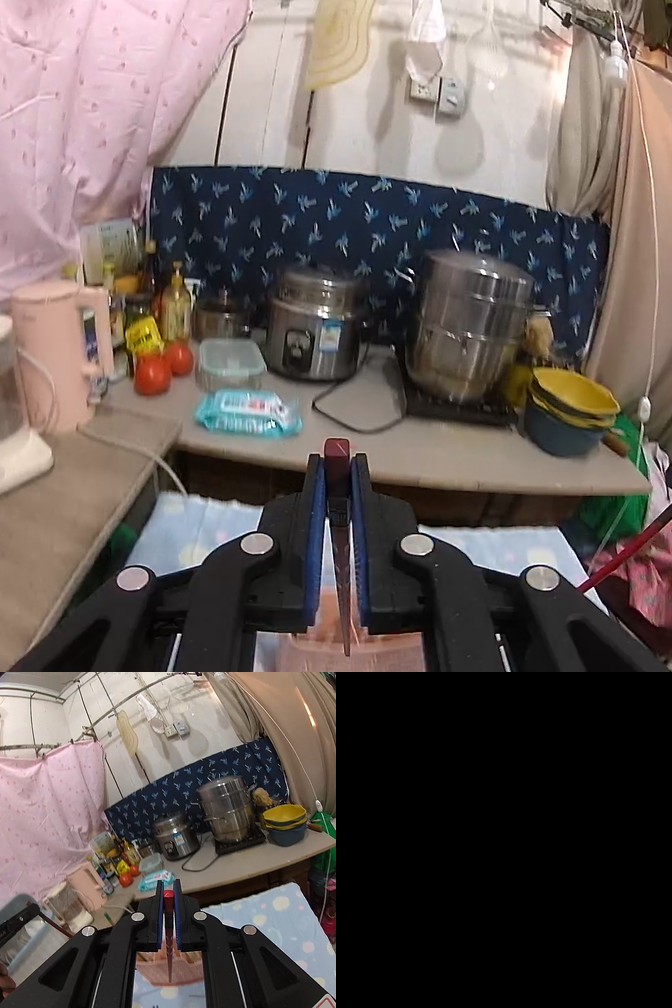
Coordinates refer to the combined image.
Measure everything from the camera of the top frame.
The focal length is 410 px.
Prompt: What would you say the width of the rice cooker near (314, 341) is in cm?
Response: 21.6 cm

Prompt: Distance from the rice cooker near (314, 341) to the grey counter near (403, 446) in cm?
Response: 32.1 cm

